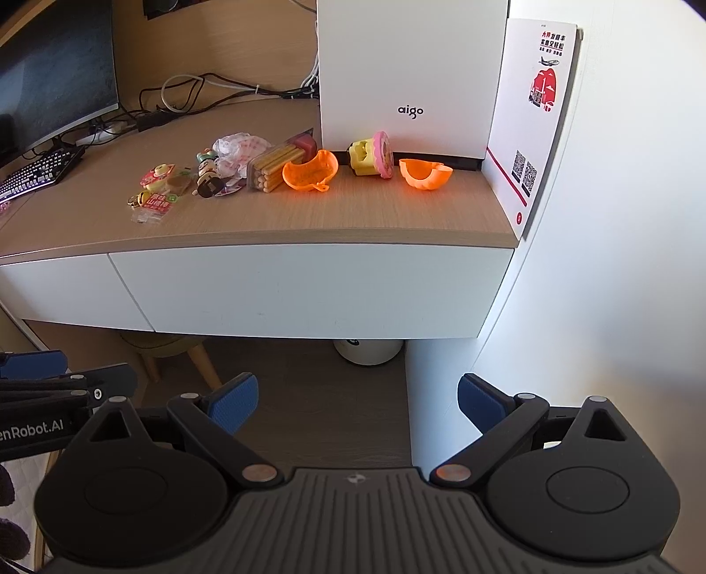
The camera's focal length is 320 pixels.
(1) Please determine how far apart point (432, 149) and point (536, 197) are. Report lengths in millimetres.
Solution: 160 mm.
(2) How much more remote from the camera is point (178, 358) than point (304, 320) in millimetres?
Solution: 644 mm.
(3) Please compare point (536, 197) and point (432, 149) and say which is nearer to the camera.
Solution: Point (536, 197).
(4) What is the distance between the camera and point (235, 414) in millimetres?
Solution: 106 mm.
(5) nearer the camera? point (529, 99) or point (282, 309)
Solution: Point (529, 99).
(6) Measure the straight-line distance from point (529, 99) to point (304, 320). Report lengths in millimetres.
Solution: 339 mm.
